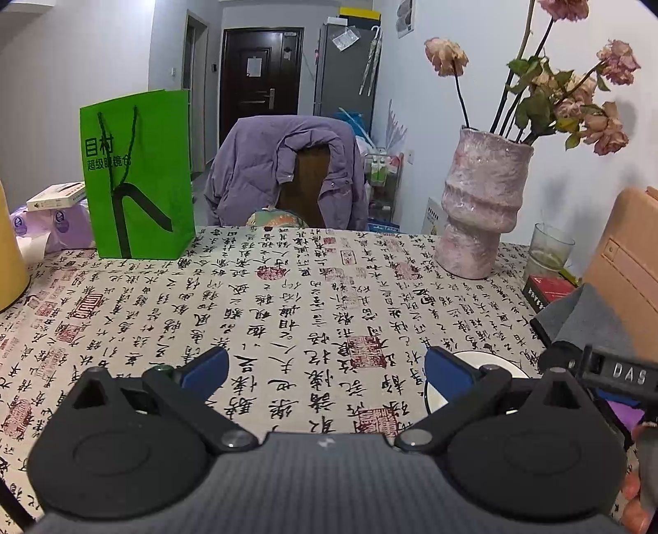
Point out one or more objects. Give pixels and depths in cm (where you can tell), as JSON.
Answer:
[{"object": "white bowl", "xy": [474, 358]}, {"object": "vase", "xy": [479, 206], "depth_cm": 42.1}, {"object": "green bag", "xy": [138, 177], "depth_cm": 39.3}]

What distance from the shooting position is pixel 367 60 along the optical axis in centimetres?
238.1

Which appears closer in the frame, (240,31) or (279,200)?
(279,200)

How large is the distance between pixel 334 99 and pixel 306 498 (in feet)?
10.031

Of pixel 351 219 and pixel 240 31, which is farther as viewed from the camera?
pixel 240 31

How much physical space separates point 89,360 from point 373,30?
10.405ft

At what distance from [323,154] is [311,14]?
160.32 inches

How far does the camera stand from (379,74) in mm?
2396

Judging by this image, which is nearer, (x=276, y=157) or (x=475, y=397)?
(x=475, y=397)

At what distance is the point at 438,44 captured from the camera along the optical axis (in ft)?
1.159

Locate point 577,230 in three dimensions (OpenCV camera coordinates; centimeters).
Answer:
(60.0, -10.3, 55.1)

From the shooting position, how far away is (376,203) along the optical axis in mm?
2039

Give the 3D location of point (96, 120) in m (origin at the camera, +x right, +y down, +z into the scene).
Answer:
(-0.362, -0.239, 0.334)

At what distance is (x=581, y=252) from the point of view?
53.5cm

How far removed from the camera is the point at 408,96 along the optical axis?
1730 mm

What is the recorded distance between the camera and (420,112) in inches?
61.73

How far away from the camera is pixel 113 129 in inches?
13.66

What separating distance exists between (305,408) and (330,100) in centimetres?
291.6
